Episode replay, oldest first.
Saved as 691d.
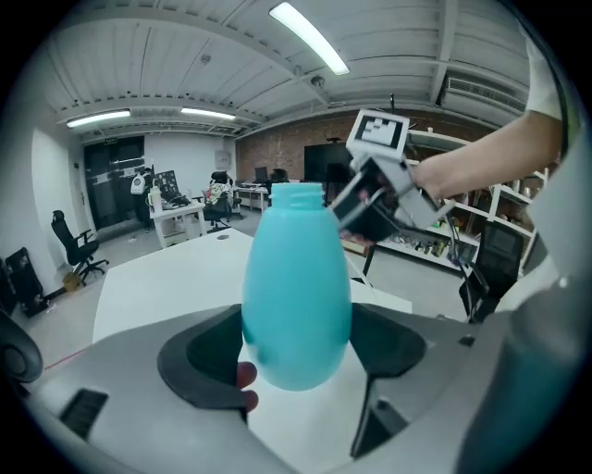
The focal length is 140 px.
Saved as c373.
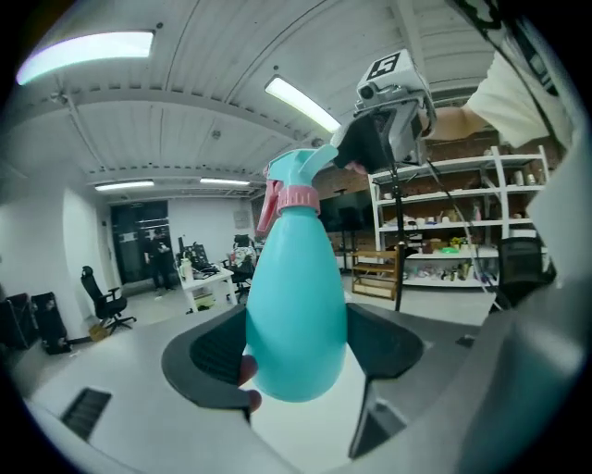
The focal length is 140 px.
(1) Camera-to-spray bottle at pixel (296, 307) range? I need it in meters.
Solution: 0.06 m.
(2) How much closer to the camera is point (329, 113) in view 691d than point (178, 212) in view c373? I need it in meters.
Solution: 1.40 m.
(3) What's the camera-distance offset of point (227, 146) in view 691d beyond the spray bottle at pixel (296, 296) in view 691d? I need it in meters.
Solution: 4.35 m.
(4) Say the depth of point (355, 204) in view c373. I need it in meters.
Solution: 2.52 m.
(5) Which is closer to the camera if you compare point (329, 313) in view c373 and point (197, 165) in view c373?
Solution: Point (329, 313) in view c373.
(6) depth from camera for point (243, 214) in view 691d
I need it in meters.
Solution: 4.14 m.
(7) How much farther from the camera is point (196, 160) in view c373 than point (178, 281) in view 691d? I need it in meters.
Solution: 2.13 m.
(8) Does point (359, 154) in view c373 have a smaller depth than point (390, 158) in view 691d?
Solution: Nope.
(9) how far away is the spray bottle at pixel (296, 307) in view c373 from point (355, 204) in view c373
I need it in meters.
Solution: 2.79 m.
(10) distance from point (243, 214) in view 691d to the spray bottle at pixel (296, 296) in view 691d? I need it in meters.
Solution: 4.43 m.
